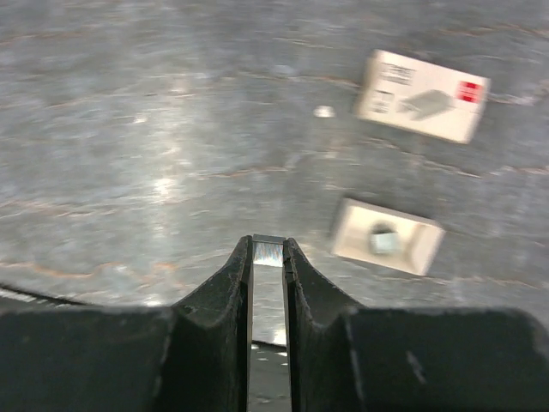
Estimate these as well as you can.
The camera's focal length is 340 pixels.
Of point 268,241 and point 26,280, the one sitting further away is point 26,280.
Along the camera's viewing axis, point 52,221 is 20.0 cm out.
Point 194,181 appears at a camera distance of 19.0 cm.
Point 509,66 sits 16.7 cm from the camera.
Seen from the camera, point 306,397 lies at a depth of 6.8 cm.
